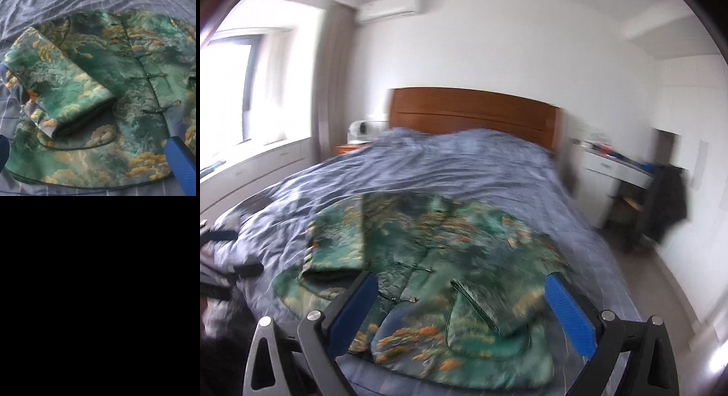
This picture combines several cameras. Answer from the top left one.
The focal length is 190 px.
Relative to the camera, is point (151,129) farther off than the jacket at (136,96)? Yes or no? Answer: no
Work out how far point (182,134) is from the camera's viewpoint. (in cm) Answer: roughly 30.7 cm
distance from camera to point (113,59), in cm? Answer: roughly 45.0 cm
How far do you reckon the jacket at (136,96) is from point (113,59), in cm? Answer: roughly 12.5 cm
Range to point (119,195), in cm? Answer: roughly 26.0 cm
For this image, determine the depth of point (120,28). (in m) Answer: roughly 0.568 m
